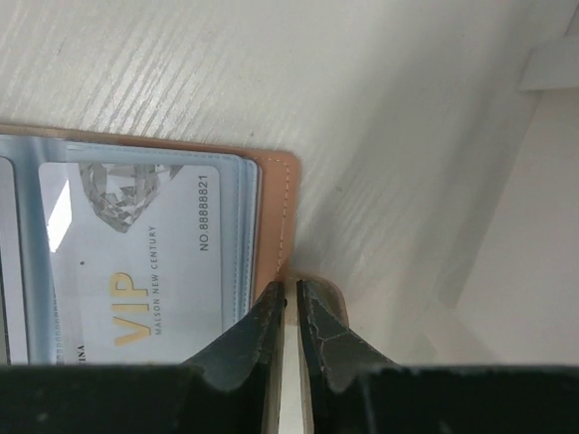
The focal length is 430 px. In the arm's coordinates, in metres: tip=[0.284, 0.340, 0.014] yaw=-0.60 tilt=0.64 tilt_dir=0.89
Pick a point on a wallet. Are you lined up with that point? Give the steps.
Wallet: at (111, 237)
Going straight down, the gripper lands at: (288, 288)
Error right in the image ≈ -0.058 m
Error up in the image ≈ 0.019 m
Image right, in the arm's axes = (cos(yaw), sin(yaw)) = (cos(-0.60), sin(-0.60)) = (0.825, -0.565)
Image up, in the arm's axes = (-sin(yaw), cos(yaw)) = (0.565, 0.825)
Move = error right × image right + error up × image up = -0.058 × (0.825, -0.565) + 0.019 × (0.565, 0.825) = (-0.037, 0.048) m
Goal = tip + move = (0.284, 0.340) + (-0.037, 0.048) = (0.247, 0.388) m
Distance to move = √((-0.037)² + 0.048²) = 0.061 m
Lined up (within 0.02 m)? 0.061 ≥ 0.02, so no
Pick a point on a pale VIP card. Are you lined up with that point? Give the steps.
Pale VIP card: at (132, 213)
Going straight down, the gripper lands at: (288, 288)
Error right in the image ≈ -0.050 m
Error up in the image ≈ 0.027 m
Image right, in the arm's axes = (cos(yaw), sin(yaw)) = (cos(-0.60), sin(-0.60)) = (0.825, -0.565)
Image up, in the arm's axes = (-sin(yaw), cos(yaw)) = (0.565, 0.825)
Move = error right × image right + error up × image up = -0.050 × (0.825, -0.565) + 0.027 × (0.565, 0.825) = (-0.026, 0.051) m
Goal = tip + move = (0.284, 0.340) + (-0.026, 0.051) = (0.258, 0.391) m
Distance to move = √((-0.026)² + 0.051²) = 0.057 m
Lined up (within 0.02 m)? 0.057 ≥ 0.02, so no
